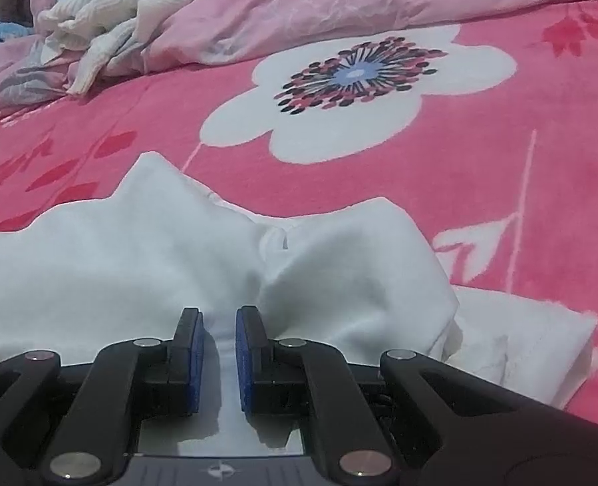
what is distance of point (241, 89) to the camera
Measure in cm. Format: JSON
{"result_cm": 42.5}
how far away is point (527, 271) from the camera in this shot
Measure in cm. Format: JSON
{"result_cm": 15.9}
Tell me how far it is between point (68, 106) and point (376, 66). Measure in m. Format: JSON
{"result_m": 0.469}
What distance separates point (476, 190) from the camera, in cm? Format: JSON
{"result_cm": 20.5}
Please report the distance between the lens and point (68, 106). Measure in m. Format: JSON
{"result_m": 0.627}
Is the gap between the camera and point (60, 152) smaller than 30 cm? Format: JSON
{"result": false}
